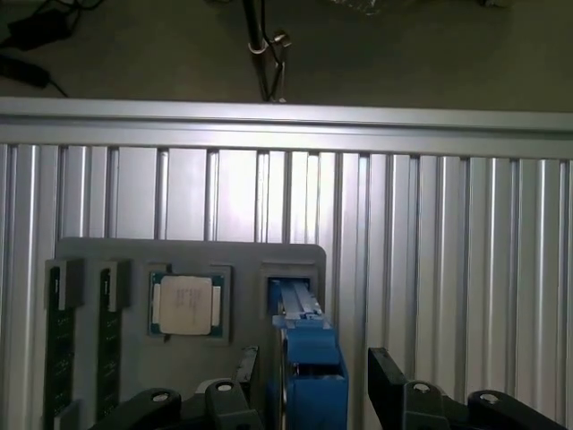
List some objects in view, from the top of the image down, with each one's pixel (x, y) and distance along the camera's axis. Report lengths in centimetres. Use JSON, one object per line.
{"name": "black power adapter", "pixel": [34, 31], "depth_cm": 110.9}
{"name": "green ram module", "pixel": [110, 322], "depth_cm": 24.7}
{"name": "green ram module", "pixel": [61, 323], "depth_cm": 24.6}
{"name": "gray plastic board", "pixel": [180, 364], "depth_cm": 26.1}

